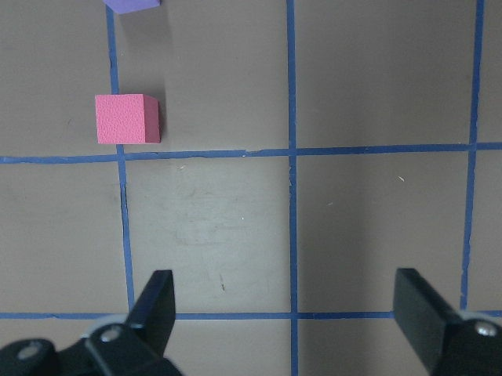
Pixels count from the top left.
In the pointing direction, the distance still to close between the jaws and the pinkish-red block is 30.3 centimetres.
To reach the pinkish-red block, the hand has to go left.
